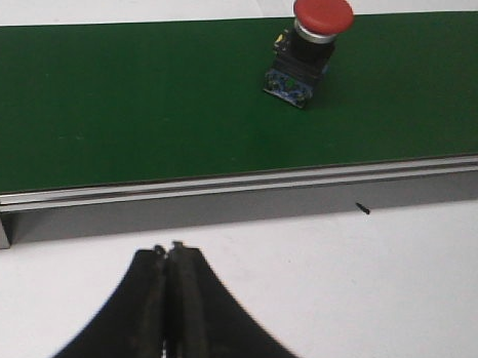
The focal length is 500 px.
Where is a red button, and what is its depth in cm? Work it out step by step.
Location: (322, 11)
Edges: (294, 12), (352, 12)
Apparent size = 352 − 294 = 58 px
True size ≈ 3.6 cm
Distance from the camera = focal length × true size / apparent size = 500 × 3.6 / 58 = 31.0 cm
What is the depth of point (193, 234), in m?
0.38
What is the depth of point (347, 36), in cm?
41.5
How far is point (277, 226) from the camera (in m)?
0.39
